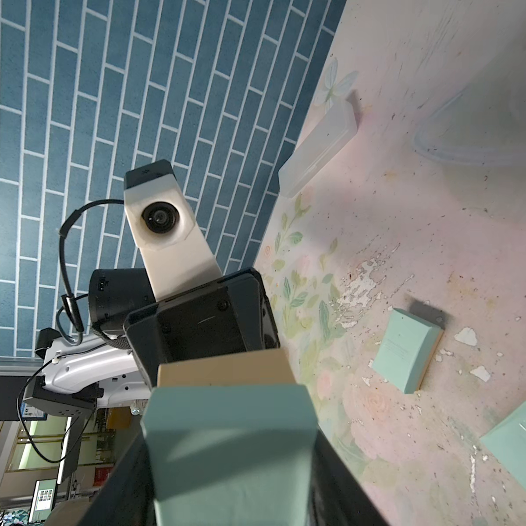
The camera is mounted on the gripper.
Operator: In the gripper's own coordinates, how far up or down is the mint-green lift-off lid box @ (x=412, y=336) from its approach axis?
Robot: down 0.124 metres
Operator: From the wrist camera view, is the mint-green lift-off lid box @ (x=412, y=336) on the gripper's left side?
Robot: nope
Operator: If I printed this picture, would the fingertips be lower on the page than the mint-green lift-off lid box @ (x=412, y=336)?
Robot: yep
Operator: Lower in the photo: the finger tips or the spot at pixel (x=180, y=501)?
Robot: the spot at pixel (x=180, y=501)
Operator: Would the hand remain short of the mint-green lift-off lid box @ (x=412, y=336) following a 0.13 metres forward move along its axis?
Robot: yep
